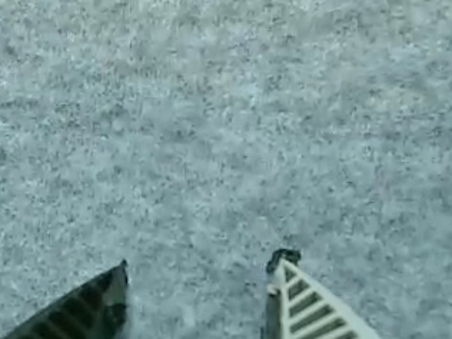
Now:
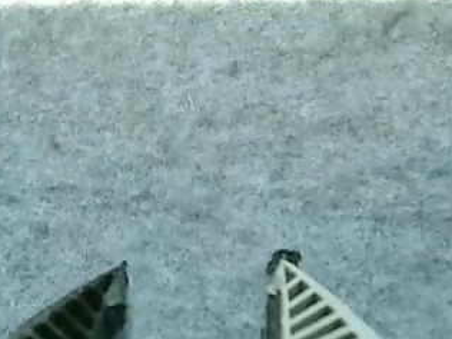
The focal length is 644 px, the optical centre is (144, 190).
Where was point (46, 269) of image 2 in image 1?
[5, 201]
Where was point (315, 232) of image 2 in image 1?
[316, 153]
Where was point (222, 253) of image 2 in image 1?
[208, 181]
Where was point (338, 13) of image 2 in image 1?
out of view
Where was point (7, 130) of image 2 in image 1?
out of view
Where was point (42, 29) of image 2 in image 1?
out of view
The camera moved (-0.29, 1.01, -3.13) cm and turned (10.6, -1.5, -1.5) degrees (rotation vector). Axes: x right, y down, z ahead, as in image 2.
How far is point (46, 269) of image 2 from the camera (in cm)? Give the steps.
Match in image 1: (5, 201)
Lens distortion: small
Without the rotation = (5, 201) rotated by (-10.6, 1.5, 1.5) degrees = (18, 318)
Disparity in y = 318 - 269 = 49 px
Pixels from centre = 318 - 190 = 128 px
Depth = (focal length * move down - pixels from centre * move ahead) / disparity = (644 * 1.01 - 128 * (-3.13)) / 49 = (650.44 - (-400.64)) / 49 = 1051.08 / 49 = 21.5 cm
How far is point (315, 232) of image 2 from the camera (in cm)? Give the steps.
Match in image 1: (316, 153)
Lens distortion: small
Without the rotation = (316, 153) rotated by (-10.6, 1.5, 1.5) degrees = (335, 278)
Disparity in y = 278 - 232 = 46 px
Pixels from centre = 278 - 190 = 88 px
Depth = (focal length * move down - pixels from centre * move ahead) / disparity = (644 * 1.01 - 88 * (-3.13)) / 46 = (650.44 - (-275.44)) / 46 = 925.88 / 46 = 20.1 cm
